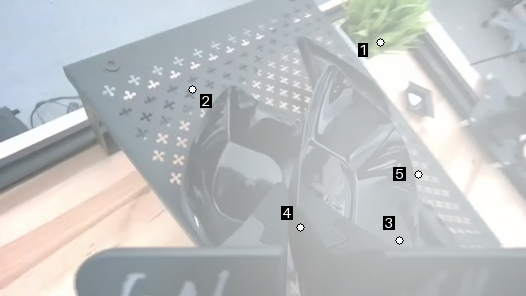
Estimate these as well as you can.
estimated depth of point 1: 34.0 cm.
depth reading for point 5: 23.8 cm.
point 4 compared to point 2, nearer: Point 4.
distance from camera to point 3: 18.3 cm.
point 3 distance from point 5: 8.3 cm.
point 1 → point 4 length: 33.5 cm.
